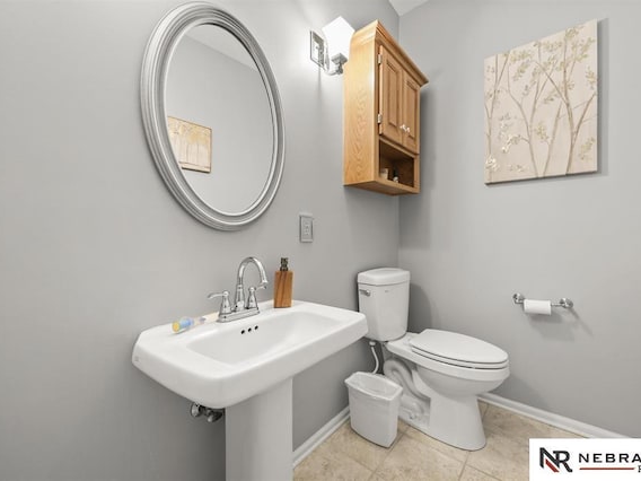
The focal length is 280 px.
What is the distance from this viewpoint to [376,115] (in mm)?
1391

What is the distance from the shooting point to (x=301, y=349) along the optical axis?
2.25 ft

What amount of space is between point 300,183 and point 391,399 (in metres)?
1.09

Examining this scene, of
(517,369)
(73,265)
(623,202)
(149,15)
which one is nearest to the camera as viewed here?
(73,265)

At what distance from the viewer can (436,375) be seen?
1299 mm

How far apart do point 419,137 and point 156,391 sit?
188cm

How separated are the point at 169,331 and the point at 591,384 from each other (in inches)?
76.9

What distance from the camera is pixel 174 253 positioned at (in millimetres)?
866

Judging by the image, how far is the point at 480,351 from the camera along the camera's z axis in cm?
130

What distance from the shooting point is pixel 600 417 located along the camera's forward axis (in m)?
1.33

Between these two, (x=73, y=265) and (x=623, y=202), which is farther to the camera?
(x=623, y=202)

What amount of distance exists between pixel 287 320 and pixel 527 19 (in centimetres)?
205

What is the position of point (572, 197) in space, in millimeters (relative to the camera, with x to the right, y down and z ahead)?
(1315, -225, 1382)

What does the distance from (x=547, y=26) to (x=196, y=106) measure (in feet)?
6.10

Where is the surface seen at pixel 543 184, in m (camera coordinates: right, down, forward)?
(1.23, -0.31, 1.46)

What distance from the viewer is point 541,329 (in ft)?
4.83

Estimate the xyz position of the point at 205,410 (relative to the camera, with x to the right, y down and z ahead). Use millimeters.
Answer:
(-332, 497, 821)

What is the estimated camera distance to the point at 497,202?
5.27ft

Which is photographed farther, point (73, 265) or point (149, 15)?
point (149, 15)

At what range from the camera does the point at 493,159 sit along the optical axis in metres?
1.59

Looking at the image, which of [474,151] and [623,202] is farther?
[474,151]

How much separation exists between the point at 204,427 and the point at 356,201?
4.02ft

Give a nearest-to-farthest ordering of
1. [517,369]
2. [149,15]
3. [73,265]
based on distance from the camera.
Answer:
[73,265], [149,15], [517,369]
